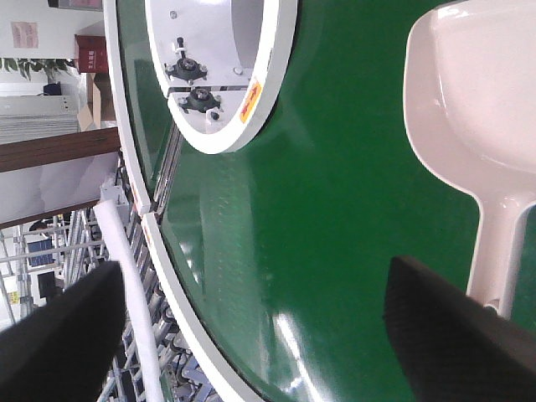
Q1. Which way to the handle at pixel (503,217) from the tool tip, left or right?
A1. right

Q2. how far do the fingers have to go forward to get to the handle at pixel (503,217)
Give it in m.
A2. roughly 0.173 m

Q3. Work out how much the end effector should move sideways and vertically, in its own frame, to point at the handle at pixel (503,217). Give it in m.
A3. right: 0.183 m / down: 0.065 m

